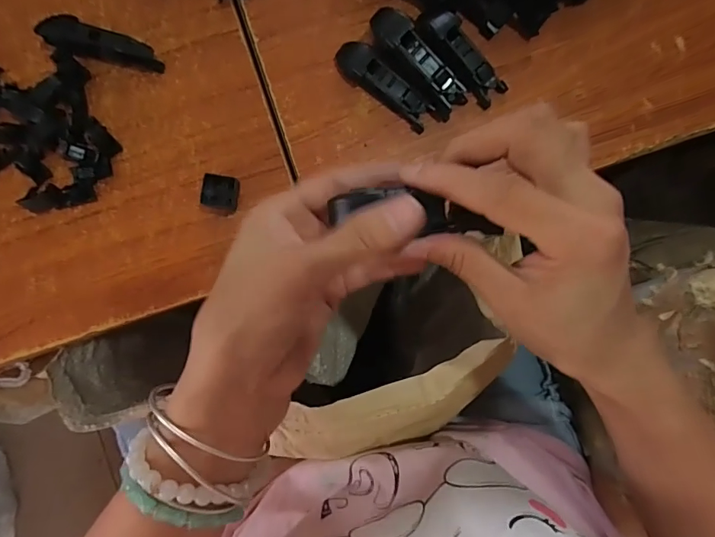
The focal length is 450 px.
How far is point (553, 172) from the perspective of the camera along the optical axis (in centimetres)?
17.6

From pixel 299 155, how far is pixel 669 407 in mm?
241

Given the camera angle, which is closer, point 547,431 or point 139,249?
point 139,249

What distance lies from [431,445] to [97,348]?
26.7 cm

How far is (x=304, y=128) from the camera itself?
0.294 meters

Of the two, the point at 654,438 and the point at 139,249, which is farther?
the point at 139,249

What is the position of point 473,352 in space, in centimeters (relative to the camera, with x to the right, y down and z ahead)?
(7.7, 5.5, 29.9)

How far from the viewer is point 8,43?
0.287 meters

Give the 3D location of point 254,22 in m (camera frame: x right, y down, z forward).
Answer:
(-0.066, -0.158, 0.293)

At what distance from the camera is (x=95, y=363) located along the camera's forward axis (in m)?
0.359

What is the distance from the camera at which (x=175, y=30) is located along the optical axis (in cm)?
29.2

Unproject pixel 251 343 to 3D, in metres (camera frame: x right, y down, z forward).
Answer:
(-0.040, 0.028, 0.173)

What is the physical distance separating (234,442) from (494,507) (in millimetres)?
136

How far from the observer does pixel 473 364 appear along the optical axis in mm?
295

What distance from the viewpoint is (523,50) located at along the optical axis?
0.305 metres

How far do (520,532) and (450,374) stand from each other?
101mm

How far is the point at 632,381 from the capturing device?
20.4 cm

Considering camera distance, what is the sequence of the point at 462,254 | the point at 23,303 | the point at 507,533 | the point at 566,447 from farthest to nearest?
1. the point at 566,447
2. the point at 23,303
3. the point at 507,533
4. the point at 462,254

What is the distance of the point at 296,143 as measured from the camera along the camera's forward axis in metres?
0.294

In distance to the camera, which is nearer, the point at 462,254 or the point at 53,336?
the point at 462,254

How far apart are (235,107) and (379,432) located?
0.754 feet

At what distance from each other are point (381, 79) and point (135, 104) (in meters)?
0.158

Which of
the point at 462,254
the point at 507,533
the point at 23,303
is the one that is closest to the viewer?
the point at 462,254
